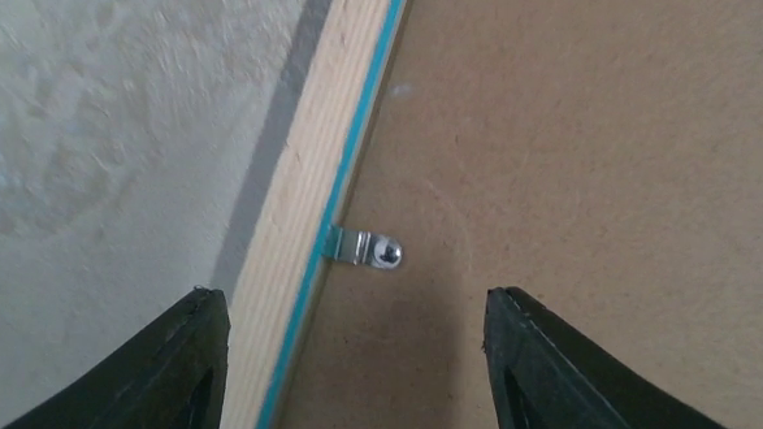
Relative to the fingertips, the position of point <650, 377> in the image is lower.
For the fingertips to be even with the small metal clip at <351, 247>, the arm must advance 2.7 cm.
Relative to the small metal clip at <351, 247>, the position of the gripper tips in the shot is lower.
